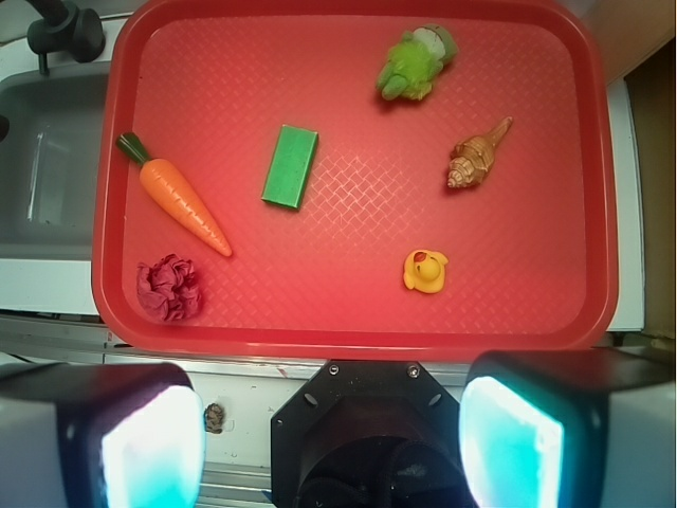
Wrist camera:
What's the 3D distance the spot at (61, 352) to the spot at (230, 345)?
Approx. 173 mm.
Tell me the distance between the camera and the spot at (72, 71).
Approx. 320 mm.
What's the range from the camera to the spot at (61, 352)?
Approx. 305 mm.
i need the depth for the spot at (293, 233)
Approx. 283 mm.
distance from camera to the spot at (672, 167)?
Approx. 244 mm.
How far off is the spot at (230, 345) from whoever took this picture?
Approx. 269 mm.
Depth of the spot at (403, 23) from the viewer?
Approx. 289 mm.
